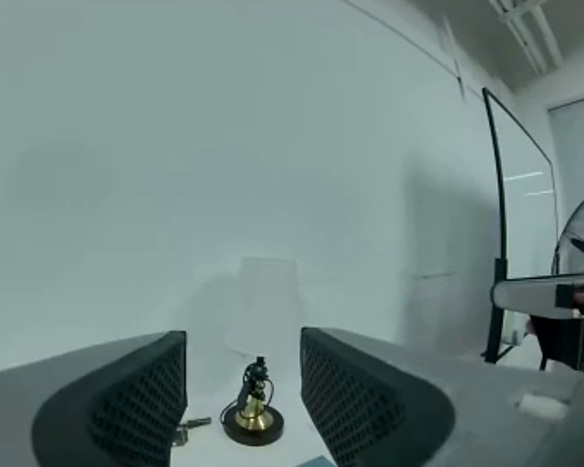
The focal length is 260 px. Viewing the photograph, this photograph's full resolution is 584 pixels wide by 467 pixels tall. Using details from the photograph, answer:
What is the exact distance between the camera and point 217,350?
0.589 m

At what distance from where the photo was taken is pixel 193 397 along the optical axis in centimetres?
55.8

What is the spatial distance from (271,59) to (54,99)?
60.4cm

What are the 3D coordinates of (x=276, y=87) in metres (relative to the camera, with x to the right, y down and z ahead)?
(-0.035, -0.422, 0.677)

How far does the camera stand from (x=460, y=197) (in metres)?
1.167

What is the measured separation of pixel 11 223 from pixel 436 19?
2.397m

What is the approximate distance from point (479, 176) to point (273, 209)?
4.257 feet

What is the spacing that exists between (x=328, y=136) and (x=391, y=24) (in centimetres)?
85.3

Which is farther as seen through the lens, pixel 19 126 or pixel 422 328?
pixel 422 328

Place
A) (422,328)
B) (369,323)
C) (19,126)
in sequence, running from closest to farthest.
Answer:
(19,126) < (369,323) < (422,328)

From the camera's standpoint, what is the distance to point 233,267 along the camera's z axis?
2.001 feet

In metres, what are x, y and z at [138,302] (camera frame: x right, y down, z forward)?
(-0.324, 0.159, 0.500)

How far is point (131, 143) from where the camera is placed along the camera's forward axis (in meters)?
0.488

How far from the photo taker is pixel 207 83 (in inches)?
22.65

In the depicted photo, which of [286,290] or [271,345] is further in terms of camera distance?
[286,290]

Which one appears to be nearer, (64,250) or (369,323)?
(64,250)

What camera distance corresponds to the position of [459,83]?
131.5 centimetres

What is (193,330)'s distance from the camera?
56.1 cm

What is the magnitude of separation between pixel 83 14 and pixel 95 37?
0.304 feet

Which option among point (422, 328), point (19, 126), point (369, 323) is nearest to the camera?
point (19, 126)

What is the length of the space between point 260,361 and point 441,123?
126.7 centimetres

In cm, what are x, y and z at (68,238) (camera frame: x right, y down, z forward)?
(-46.1, 2.5, 42.5)

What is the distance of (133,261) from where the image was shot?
0.496 meters
